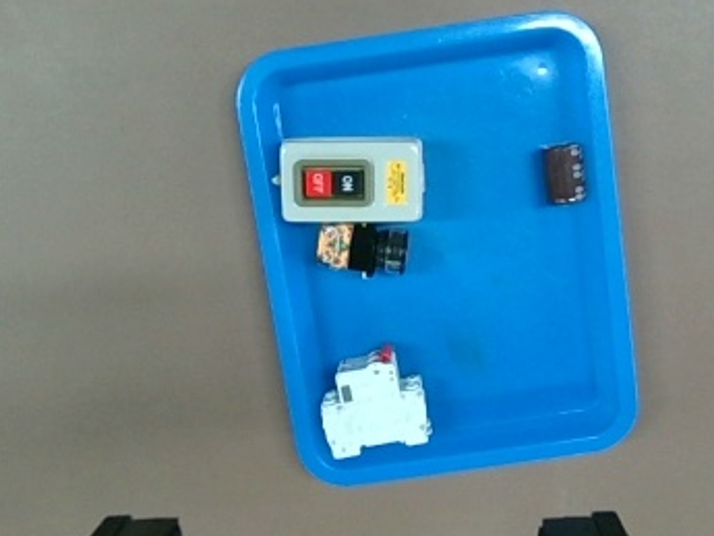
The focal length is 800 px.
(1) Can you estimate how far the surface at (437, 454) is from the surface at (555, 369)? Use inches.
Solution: ~4.5 inches
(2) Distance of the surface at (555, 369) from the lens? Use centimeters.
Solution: Depth: 63.0 centimeters.
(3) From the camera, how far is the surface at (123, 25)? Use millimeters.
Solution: Maybe 601 millimeters.
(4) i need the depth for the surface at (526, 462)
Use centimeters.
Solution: Approximately 64.9 centimeters.
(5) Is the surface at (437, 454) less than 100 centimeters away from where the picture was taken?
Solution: Yes
